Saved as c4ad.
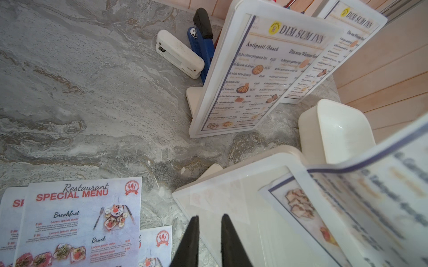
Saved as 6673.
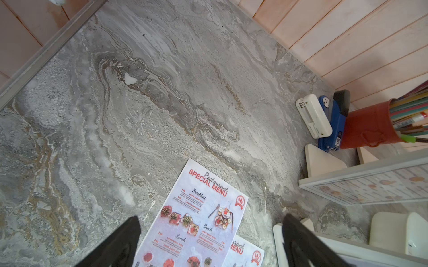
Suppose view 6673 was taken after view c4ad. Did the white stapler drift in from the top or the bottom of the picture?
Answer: The top.
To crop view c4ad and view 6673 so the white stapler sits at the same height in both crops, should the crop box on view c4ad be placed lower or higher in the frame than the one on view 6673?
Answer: Higher.
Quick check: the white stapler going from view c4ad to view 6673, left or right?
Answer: Right.
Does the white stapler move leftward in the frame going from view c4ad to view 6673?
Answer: No.
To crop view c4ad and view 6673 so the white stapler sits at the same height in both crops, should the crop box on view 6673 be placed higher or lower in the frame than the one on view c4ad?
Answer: Lower.
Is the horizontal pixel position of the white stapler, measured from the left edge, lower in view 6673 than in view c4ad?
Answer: No.
